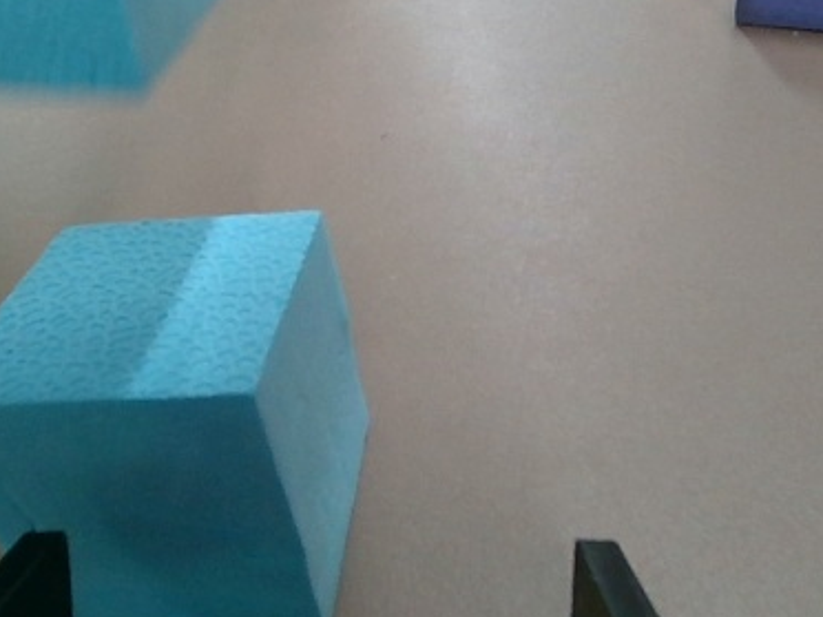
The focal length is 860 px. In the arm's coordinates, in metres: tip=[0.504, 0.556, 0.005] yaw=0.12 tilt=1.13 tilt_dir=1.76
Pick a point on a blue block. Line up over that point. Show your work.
Blue block: pixel (155, 401)
Spot straight below the gripper: (329, 556)
Offset right in the picture: about -0.019 m
Offset up in the picture: about -0.005 m, ignoring height (the point only appears above the landing spot because of the viewpoint)
Picture right, in the arm's axes = (cos(yaw), sin(yaw)) = (cos(0.12), sin(0.12)) = (0.993, 0.120)
Picture up, in the arm's axes = (-sin(yaw), cos(yaw)) = (-0.120, 0.993)
Move = offset right * picture right + offset up * picture up = -0.019 * (0.993, 0.120) + (-0.005) * (-0.120, 0.993) = (-0.018, -0.007) m
New position = tip + move = (0.504, 0.556) + (-0.018, -0.007) = (0.486, 0.549) m
Length of the move = sqrt((-0.018)^2 + (-0.007)^2) = 0.019 m
Lined up before moving (within 0.02 m)? 0.019 < 0.02, so yes
